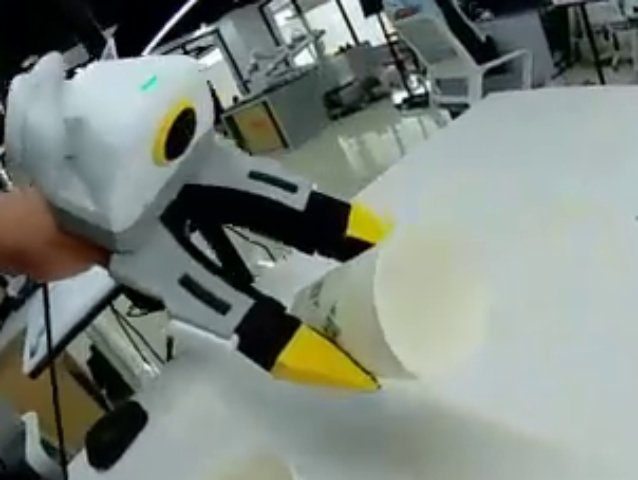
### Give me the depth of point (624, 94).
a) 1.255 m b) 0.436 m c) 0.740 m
c

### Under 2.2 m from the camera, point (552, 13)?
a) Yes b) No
b

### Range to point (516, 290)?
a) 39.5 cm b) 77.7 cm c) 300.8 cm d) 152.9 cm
a

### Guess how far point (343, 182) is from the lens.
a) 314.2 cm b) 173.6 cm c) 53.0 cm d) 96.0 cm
a

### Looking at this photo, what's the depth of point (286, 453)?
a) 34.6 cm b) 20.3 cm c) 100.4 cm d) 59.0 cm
a

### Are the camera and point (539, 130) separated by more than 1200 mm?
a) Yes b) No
b

